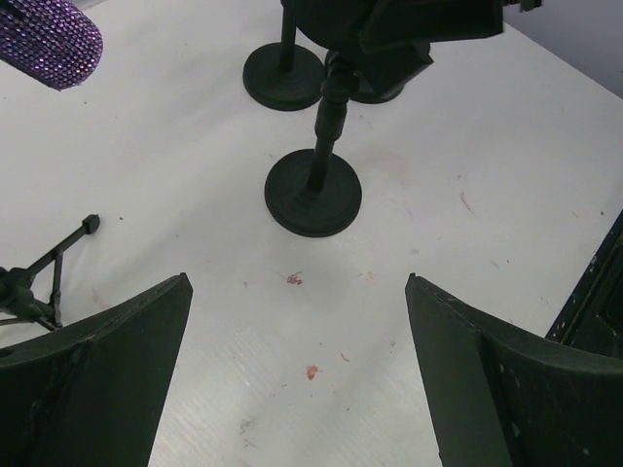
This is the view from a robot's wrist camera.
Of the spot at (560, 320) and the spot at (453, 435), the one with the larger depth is the spot at (560, 320).
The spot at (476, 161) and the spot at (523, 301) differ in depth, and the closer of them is the spot at (523, 301).
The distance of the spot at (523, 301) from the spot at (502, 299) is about 2.4 cm.
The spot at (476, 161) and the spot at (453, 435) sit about 45.4 cm from each other.
